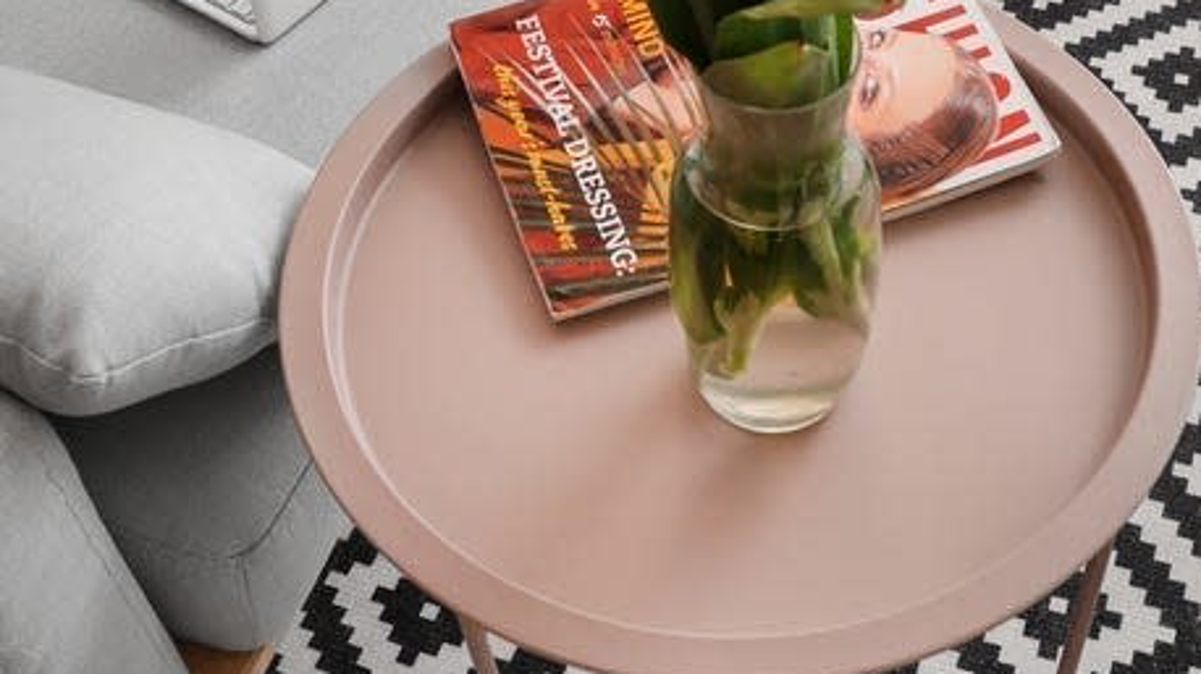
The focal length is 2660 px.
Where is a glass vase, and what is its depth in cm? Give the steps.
Location: (774, 258)
Edge pixels: (772, 434), (777, 108)
Apparent size = sqrt((777 - 772)^2 + (434 - 108)^2) = 326 px
Actual size: about 13.3 cm
Distance from the camera = focal length * actual size / apparent size = 2660 * 13.3 / 326 = 108.5 cm
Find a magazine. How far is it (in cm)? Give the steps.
Location: (643, 106)
Edge pixels: (486, 148), (1021, 74)
Apparent size = sqrt((1021 - 486)^2 + (148 - 74)^2) = 540 px
Actual size: about 25.8 cm
Distance from the camera = focal length * actual size / apparent size = 2660 * 25.8 / 540 = 127.1 cm
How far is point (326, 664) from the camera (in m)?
1.495
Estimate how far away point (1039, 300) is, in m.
1.205
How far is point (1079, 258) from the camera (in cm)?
121.8
